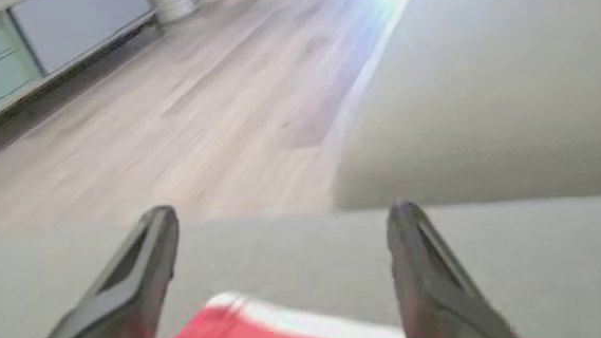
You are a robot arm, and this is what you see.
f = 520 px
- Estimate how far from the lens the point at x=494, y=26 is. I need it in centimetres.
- 61.8 cm
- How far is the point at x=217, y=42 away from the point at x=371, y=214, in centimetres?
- 226.6 cm
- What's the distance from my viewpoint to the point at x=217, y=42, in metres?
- 2.506 m
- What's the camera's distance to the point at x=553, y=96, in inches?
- 18.7 in
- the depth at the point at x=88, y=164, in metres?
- 1.671 m
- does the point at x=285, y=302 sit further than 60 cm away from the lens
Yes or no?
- No
